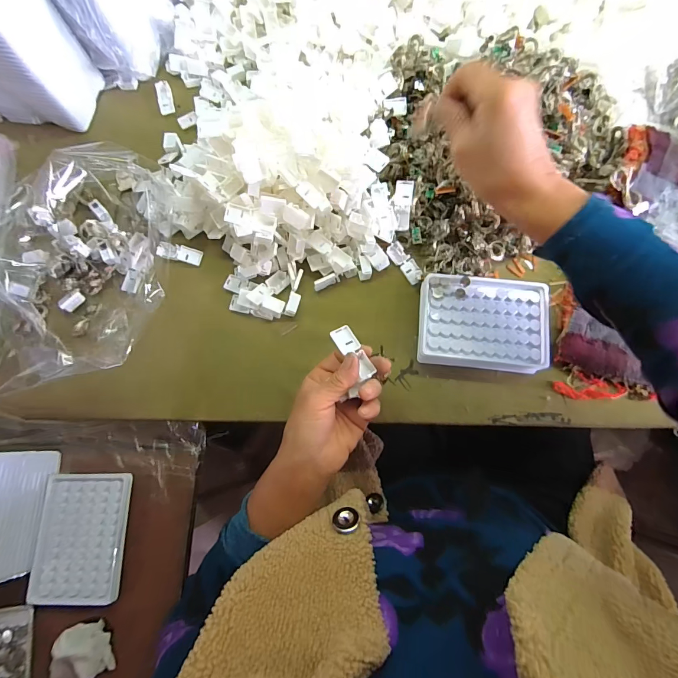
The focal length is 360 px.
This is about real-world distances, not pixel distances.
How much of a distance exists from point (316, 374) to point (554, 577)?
24.4 centimetres

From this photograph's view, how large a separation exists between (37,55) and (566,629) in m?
0.76

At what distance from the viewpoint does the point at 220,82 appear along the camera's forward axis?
0.51 metres

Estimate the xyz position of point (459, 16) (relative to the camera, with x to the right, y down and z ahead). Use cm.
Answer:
(16.3, -43.5, 48.9)

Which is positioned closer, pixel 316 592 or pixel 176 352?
pixel 316 592

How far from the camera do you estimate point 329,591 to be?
0.893 feet

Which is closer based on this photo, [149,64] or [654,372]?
[654,372]

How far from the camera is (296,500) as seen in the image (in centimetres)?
33.0

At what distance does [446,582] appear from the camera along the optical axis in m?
0.29

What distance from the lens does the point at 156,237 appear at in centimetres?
45.3

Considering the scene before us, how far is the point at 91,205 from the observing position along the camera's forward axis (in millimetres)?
450

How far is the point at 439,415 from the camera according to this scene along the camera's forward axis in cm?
39.7

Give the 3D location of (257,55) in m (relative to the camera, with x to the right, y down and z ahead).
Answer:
(-0.108, -0.376, 0.480)

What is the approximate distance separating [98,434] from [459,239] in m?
0.49

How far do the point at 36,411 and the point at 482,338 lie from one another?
1.661ft

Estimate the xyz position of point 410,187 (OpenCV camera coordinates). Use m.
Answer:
(0.082, -0.175, 0.419)

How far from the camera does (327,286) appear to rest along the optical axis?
434 mm

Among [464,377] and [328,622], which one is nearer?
[328,622]

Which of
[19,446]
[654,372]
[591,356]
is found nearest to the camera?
[654,372]

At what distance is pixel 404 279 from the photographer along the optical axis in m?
0.43

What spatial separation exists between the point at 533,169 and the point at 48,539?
1.963 feet

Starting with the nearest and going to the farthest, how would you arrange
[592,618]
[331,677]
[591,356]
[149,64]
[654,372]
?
1. [331,677]
2. [592,618]
3. [654,372]
4. [591,356]
5. [149,64]

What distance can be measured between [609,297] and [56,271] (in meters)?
0.56
